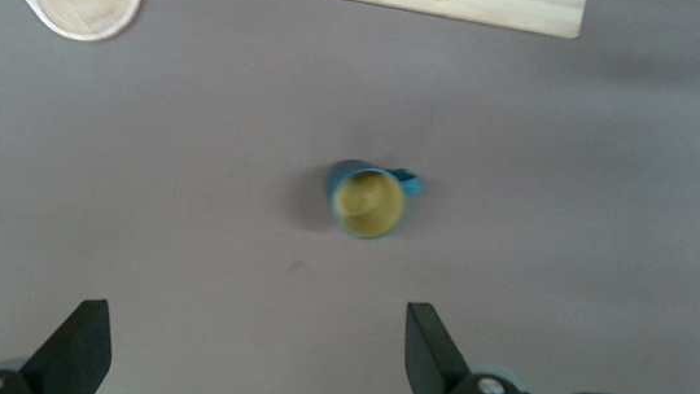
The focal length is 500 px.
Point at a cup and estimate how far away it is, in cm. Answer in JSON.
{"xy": [367, 195], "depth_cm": 62.4}
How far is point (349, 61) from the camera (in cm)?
64.0
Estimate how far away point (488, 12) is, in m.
0.63
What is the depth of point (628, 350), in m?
0.69
